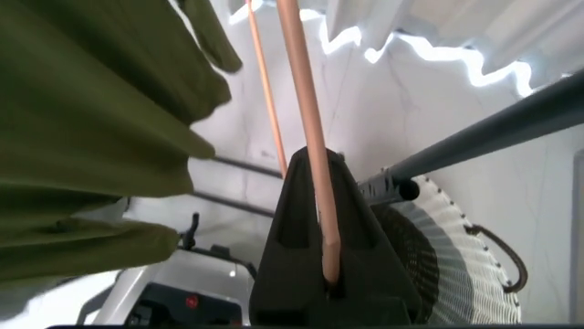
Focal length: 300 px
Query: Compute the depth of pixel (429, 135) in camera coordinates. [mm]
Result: 1092 mm
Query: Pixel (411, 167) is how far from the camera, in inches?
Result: 11.7 in
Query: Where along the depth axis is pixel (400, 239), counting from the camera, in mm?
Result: 953 mm
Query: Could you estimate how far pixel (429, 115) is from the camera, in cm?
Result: 110.4 cm
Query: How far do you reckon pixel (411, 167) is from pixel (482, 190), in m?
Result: 0.968 m
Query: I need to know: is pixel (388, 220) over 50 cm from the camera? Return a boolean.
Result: True
